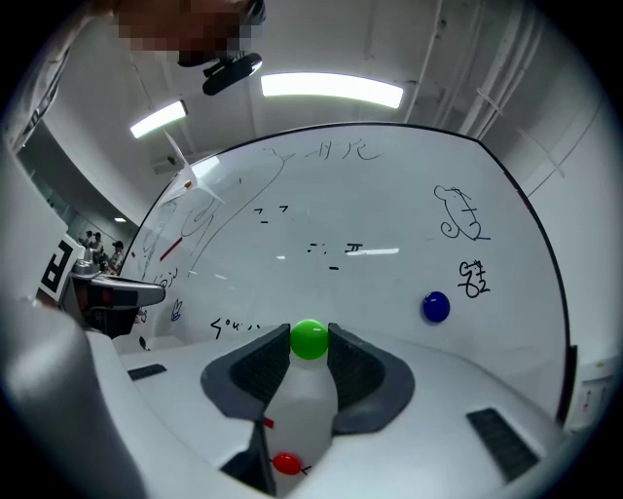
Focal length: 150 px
Prompt: If you measured straight from pixel 394,204 to pixel 317,150 with a ruler, what would you get?
Response: ~210mm.

Prompt: Give me the range from the camera to pixel 424,255.
Response: ~141mm.

Prompt: If I'm looking through this camera, how far away is pixel 419,177?
Response: ~196mm.

Prompt: From where the camera stands, is pixel 394,204 or pixel 195,134 closer?
Response: Pixel 394,204.

Prompt: From this vantage point, how far off is pixel 317,150?
Response: ~284mm.

